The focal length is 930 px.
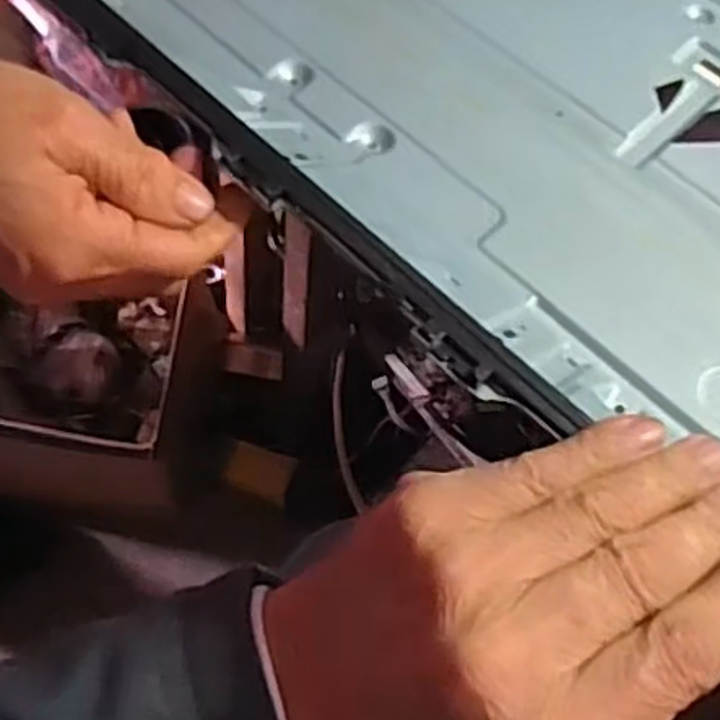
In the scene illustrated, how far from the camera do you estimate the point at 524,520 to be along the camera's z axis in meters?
0.26

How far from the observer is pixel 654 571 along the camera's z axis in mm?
250

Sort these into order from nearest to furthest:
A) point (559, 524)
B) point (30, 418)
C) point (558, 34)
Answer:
point (559, 524) → point (558, 34) → point (30, 418)

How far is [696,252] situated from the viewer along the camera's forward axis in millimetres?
365

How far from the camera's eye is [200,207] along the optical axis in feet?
1.04

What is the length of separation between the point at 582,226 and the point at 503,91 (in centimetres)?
7.6

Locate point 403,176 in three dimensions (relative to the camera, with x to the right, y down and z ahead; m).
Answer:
(0.018, -0.076, 0.374)

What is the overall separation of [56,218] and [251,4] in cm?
18.3

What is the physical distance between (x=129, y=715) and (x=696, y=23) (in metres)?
0.37

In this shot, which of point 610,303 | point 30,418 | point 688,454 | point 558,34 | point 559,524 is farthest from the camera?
point 30,418

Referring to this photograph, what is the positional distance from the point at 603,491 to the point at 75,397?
897 mm

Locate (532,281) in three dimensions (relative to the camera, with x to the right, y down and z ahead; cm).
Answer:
(6.6, -3.1, 35.5)

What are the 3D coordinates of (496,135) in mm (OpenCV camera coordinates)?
(58, -96, 388)

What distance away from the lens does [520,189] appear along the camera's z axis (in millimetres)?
375

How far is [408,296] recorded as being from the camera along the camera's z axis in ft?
1.01

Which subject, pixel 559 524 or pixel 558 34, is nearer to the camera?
pixel 559 524

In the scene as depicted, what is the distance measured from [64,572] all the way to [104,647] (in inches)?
34.76

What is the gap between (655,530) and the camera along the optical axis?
0.26 meters

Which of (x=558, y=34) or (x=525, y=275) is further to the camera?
(x=558, y=34)

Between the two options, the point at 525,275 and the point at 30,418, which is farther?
the point at 30,418

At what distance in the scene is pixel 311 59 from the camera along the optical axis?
1.317ft

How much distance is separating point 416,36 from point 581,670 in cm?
28.2

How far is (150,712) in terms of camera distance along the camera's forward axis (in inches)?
11.12
